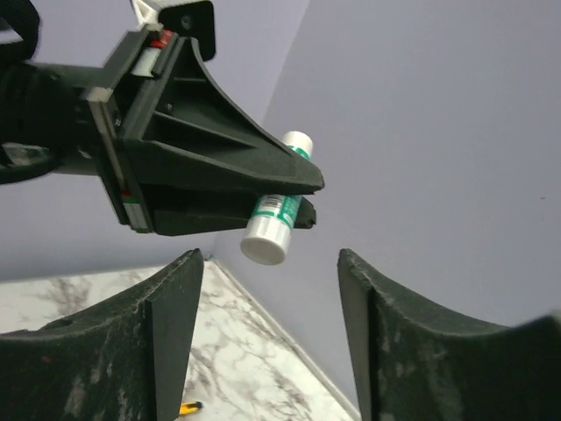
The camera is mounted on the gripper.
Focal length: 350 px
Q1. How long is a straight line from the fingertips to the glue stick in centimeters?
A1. 1.4 cm

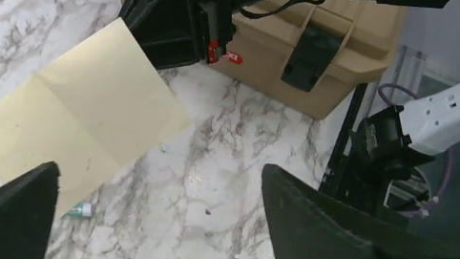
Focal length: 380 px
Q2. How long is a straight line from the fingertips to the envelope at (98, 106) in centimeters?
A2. 15.1 cm

